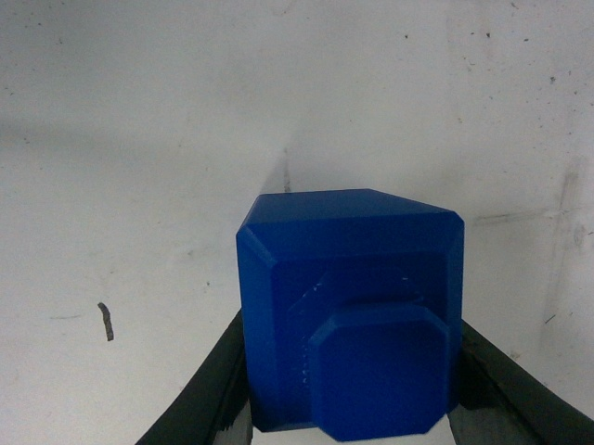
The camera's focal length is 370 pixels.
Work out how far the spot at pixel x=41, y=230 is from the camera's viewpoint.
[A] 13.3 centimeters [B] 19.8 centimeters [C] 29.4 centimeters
A
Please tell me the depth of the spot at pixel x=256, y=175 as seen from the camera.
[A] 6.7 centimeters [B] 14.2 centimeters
B
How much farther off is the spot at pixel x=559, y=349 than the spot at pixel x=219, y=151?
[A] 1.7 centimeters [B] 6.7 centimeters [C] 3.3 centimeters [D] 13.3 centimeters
C
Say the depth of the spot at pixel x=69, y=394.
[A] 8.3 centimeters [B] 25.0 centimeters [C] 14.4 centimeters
C
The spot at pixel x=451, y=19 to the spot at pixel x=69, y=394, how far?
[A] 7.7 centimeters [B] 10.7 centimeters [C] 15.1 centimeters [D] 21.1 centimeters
D
